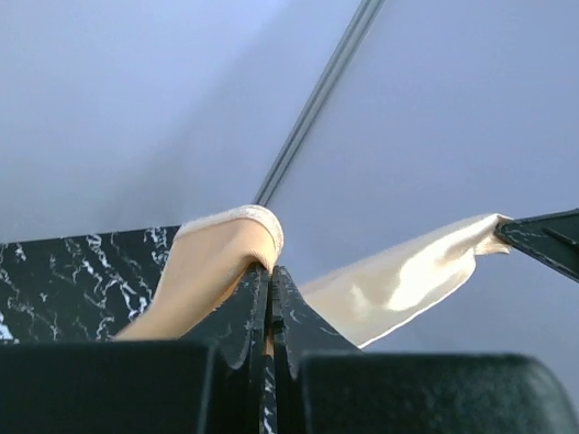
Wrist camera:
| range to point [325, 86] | 943mm |
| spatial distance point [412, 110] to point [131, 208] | 589mm |
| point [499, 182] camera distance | 754mm |
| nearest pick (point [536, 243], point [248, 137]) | Point [536, 243] |
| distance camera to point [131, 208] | 849mm |
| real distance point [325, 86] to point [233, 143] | 240mm |
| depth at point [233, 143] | 909mm |
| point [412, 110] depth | 844mm |
